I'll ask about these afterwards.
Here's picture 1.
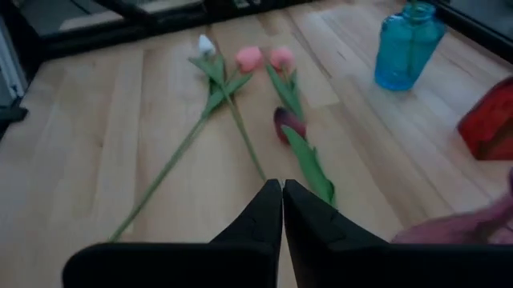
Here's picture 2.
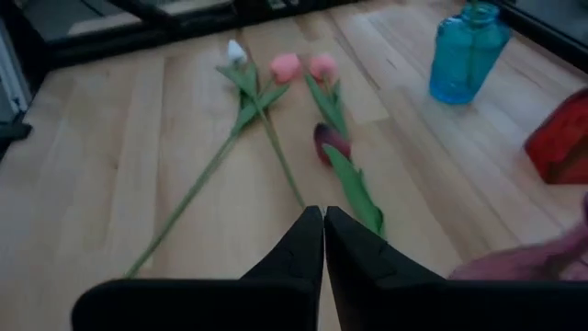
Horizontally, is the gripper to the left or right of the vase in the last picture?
left
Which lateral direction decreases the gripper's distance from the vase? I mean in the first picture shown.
right
